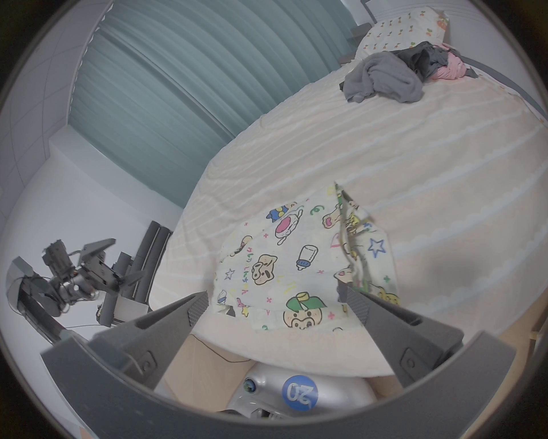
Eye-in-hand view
Compute the depth difference, the surface at (173, 154) minus the surface at (292, 347).
55.2 inches

Compute the depth difference, the surface at (187, 199) minus the surface at (183, 95).
45.6 inches

Compute the depth difference, the surface at (210, 215) minus the surface at (300, 183).
10.3 inches

Tell me the distance from the viewpoint to the surface at (356, 334).
5.1 inches

Between the surface at (187, 199) and the surface at (300, 183), how far is it?
95.1 inches

